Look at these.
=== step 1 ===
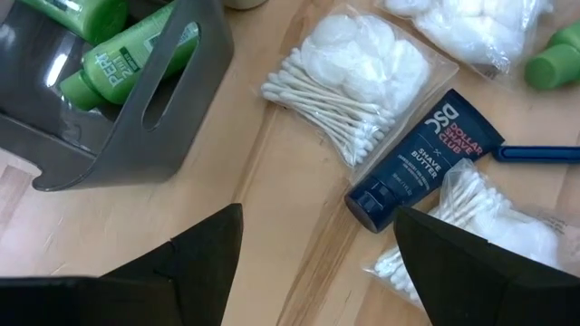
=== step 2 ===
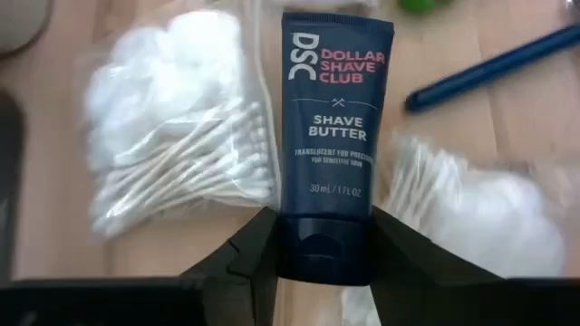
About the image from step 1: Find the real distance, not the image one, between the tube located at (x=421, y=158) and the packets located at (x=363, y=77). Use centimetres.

5.9 cm

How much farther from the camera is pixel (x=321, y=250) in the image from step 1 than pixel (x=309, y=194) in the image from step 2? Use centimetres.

9.7 cm

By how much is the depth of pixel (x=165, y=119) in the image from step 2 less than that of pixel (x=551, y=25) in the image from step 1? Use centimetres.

6.4 cm

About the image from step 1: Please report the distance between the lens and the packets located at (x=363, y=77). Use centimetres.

17.5 cm

